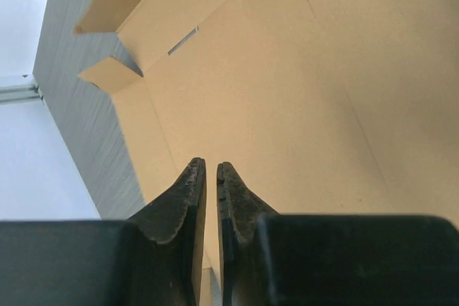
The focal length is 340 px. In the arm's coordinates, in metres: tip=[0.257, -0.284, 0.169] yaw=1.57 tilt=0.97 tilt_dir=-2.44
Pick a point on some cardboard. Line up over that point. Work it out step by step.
Cardboard: at (350, 76)
Where the gripper would land: (349, 121)
Offset right in the picture ≈ -0.001 m
Offset up in the picture ≈ 0.035 m
Picture right, in the arm's axes = (cos(yaw), sin(yaw)) = (cos(1.57), sin(1.57)) = (0.001, 1.000)
Picture up, in the arm's axes = (-sin(yaw), cos(yaw)) = (-1.000, 0.001)
Move = offset right · picture right + offset up · picture up = -0.001 · (0.001, 1.000) + 0.035 · (-1.000, 0.001) = (-0.035, -0.001) m
Target = tip + move = (0.257, -0.284) + (-0.035, -0.001) = (0.222, -0.285) m
Distance to move = √((-0.035)² + (-0.001)²) = 0.035 m
Already lined up (within 0.02 m)? 0.035 ≥ 0.02, so no
